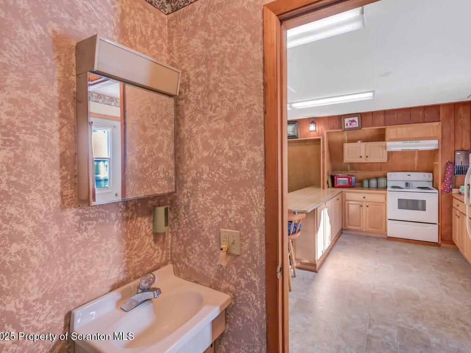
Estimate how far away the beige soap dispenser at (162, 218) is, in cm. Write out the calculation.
Edge pixels: (161, 206), (160, 233)
True size ≈ 14.8 cm
Size in pixels = √((161 − 160)² + (233 − 206)²) = 27 px
Focal length ≈ 230 px
Distance = focal length × true size ÷ size in pixels = 230 × 14.8 ÷ 27 = 126.1 cm
